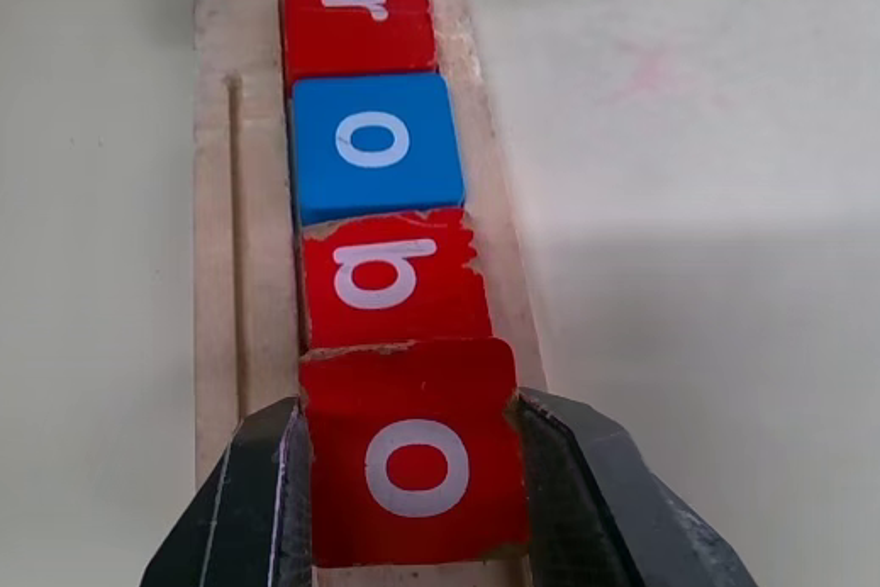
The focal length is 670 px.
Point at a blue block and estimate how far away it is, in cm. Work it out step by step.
Pixel: (373, 138)
Edges: (294, 154), (455, 134)
Apparent span = sqrt((455 - 294)^2 + (154 - 134)^2) = 162 px
True span ≈ 3.1 cm
Distance from the camera = focal length * true span / apparent span = 670 * 3.1 / 162 = 12.8 cm
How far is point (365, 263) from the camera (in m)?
0.118
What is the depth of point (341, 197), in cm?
12.4
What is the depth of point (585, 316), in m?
0.124
